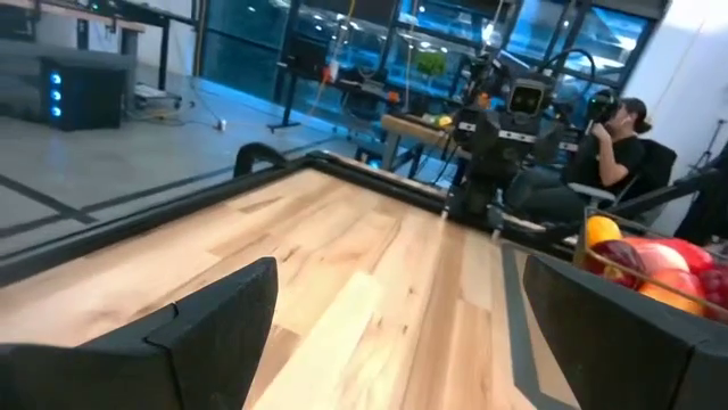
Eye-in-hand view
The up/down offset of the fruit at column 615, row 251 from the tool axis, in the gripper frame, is 13.8 centimeters down.
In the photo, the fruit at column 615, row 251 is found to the right of the gripper.
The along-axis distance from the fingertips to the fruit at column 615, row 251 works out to 29.3 centimeters.
